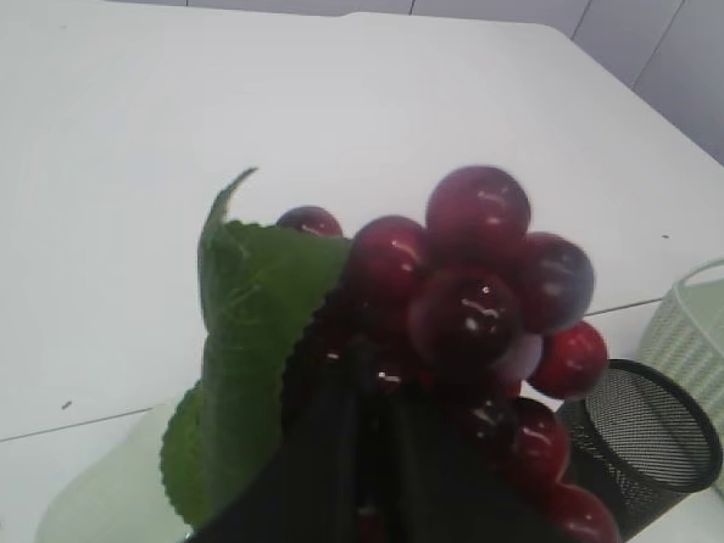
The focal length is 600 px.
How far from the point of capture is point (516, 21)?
1.014m

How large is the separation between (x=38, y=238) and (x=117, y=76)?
24.8cm

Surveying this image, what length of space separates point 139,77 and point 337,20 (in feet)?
1.057

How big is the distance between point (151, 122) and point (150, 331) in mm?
254

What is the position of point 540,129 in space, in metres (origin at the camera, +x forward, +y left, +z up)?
(0.753, -0.225, 0.179)

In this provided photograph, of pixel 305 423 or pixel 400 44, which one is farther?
pixel 400 44

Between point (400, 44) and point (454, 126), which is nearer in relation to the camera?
point (454, 126)

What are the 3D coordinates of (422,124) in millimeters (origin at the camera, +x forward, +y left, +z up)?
(693, -70, 171)

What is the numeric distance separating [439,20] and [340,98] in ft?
1.078

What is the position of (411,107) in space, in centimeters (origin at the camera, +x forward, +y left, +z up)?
(71.3, -5.9, 19.7)

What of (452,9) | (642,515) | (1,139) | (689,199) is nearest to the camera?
(642,515)

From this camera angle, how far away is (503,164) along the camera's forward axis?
0.675 m

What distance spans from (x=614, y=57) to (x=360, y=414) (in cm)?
110.9

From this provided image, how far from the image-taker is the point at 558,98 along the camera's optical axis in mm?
830

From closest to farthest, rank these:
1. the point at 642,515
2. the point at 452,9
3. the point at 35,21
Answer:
1. the point at 642,515
2. the point at 35,21
3. the point at 452,9

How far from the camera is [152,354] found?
0.398 m

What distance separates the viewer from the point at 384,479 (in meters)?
0.094

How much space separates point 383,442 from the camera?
9.4cm

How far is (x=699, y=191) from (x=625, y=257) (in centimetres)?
21.5

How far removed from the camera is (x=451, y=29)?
905 mm

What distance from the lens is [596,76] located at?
0.917 m

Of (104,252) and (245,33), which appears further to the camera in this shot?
(245,33)

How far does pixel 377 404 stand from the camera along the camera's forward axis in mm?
101
